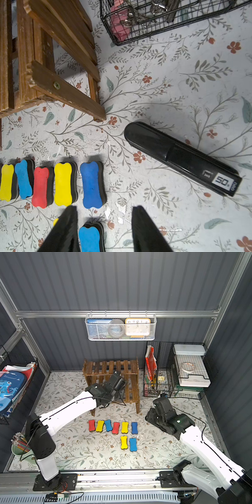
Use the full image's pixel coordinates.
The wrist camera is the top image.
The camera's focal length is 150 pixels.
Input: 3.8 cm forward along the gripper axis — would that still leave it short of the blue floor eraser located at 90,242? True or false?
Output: True
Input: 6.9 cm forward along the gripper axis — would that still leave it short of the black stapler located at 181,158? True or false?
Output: True
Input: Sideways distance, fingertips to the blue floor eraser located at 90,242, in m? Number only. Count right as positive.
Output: -0.025
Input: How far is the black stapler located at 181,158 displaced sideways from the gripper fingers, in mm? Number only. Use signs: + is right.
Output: +93
